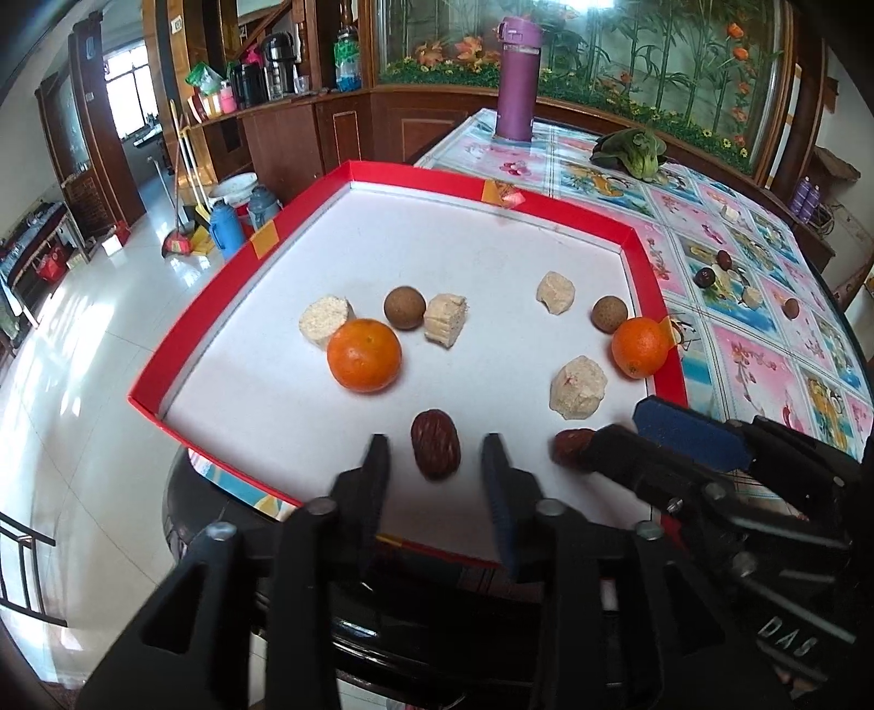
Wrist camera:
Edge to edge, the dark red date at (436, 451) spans 18 mm.
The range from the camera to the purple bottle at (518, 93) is 391 mm.
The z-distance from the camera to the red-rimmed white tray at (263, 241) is 191 mm.
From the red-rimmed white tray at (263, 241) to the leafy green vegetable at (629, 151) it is 495 mm.
